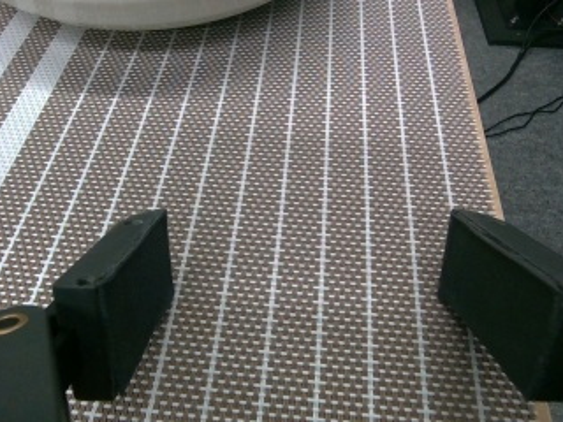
Tell me the distance from the viewpoint to point x=263, y=215.
A: 115 millimeters
B: 189 millimeters
Answer:
A
Are the camera and point x=285, y=317 separated by more than 200 millimeters?
A: No
B: Yes
Answer:
A
Between point x=519, y=403 and point x=505, y=76, which is further from where the shot was taken?
A: point x=505, y=76
B: point x=519, y=403
Answer:
A
does the camera sit more than 75 millimeters from point x=419, y=276
A: Yes
B: No
Answer:
A
Report the depth value at point x=185, y=338.
A: 97 millimeters
B: 177 millimeters
C: 325 millimeters
Answer:
A
Find the real distance, not the image one, between point x=285, y=317 and point x=419, y=276.
A: 75 millimeters
B: 39 millimeters
Answer:
B
How far does the camera sit from point x=481, y=227?
A: 172 millimeters
B: 118 millimeters
C: 81 millimeters
Answer:
C
How far is it from point x=481, y=227 over to point x=263, y=215?
A: 58 millimeters
B: 92 millimeters
Answer:
A
